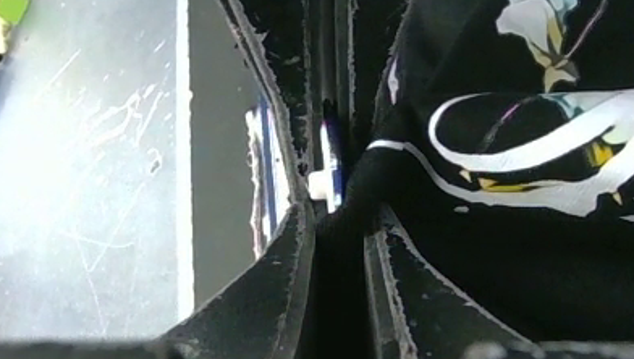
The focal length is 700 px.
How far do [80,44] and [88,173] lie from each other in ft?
0.407

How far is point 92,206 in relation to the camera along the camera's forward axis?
16.24 inches

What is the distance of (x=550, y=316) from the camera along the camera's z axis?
14.4 cm

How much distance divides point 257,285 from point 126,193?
0.995ft

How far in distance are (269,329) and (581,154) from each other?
0.226 feet

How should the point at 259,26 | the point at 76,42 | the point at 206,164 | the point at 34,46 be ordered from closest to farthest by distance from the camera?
1. the point at 259,26
2. the point at 206,164
3. the point at 76,42
4. the point at 34,46

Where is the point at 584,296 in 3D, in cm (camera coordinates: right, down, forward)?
(5.4, 2.4, 14.0)

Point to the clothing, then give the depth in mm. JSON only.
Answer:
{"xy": [356, 191], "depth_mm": 133}

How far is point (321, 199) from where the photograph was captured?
13.8 centimetres

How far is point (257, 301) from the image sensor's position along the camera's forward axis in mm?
92

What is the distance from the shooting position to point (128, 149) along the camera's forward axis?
0.398 m

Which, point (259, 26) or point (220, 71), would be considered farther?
point (220, 71)

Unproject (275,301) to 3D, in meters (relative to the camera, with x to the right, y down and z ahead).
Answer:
(-0.005, 0.016, 0.092)

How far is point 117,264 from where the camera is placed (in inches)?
14.62

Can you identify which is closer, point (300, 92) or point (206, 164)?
point (300, 92)

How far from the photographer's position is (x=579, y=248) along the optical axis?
0.139m

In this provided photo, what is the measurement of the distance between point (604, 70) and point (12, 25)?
0.594 metres

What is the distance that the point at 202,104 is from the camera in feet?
1.154
